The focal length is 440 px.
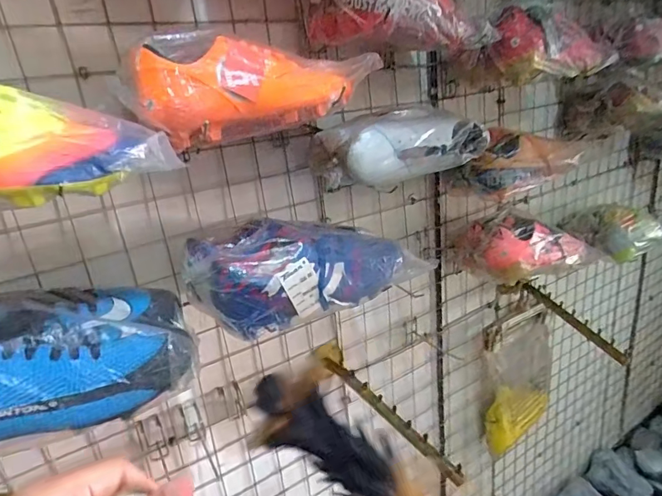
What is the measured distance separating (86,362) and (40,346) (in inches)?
1.58

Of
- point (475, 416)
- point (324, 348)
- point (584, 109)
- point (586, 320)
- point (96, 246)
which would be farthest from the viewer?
point (586, 320)

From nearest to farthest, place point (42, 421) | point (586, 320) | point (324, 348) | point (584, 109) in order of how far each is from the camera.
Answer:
1. point (42, 421)
2. point (324, 348)
3. point (584, 109)
4. point (586, 320)

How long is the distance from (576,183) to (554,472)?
95.8 centimetres

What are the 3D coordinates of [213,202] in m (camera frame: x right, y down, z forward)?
(-0.162, -0.063, 0.607)

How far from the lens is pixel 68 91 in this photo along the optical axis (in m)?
0.490

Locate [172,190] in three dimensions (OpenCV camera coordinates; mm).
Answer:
(-207, -75, 573)

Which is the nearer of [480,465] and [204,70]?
[204,70]

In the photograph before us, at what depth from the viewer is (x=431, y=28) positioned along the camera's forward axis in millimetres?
535

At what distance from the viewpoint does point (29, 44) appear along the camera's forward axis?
46.3cm

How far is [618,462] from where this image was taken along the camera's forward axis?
148.1 centimetres

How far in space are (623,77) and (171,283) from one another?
89.8 centimetres

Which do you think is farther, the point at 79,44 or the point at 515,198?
the point at 515,198

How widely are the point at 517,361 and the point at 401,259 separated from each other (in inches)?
26.02

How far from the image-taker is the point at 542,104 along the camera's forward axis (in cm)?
94.1

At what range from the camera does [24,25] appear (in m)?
0.457

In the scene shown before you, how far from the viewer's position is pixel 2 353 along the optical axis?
0.376 meters

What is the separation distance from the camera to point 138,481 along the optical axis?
0.239m

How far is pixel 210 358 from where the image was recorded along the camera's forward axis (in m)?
0.666

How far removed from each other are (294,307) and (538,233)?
501 mm

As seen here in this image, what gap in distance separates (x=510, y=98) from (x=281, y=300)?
0.667 m

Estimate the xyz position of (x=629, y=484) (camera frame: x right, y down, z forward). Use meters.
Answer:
(0.982, 0.779, 1.440)

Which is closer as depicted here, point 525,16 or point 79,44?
point 79,44
